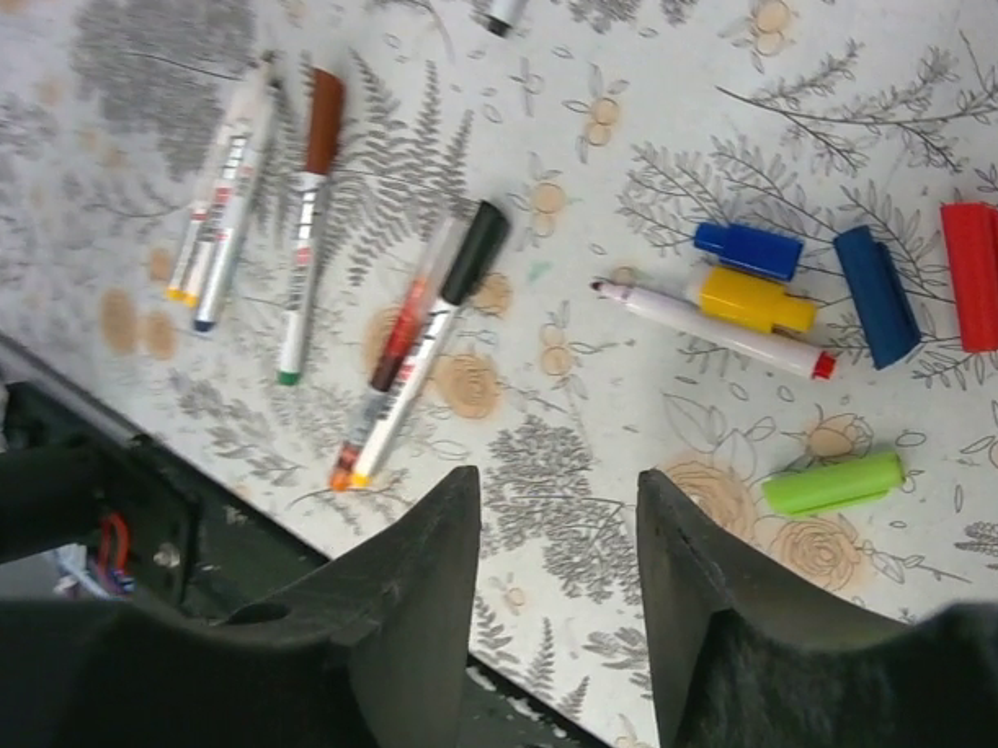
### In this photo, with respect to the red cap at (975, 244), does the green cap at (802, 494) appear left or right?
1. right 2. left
2.

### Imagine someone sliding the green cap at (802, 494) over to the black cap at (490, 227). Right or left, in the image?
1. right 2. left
2.

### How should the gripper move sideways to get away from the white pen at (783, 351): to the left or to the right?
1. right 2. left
2.

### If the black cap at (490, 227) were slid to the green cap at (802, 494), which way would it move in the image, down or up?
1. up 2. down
2.

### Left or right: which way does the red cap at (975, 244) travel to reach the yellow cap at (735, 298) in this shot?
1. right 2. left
2.

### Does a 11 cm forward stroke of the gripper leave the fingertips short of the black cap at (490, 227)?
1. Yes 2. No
1.

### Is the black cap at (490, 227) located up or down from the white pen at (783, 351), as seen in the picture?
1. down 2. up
2.

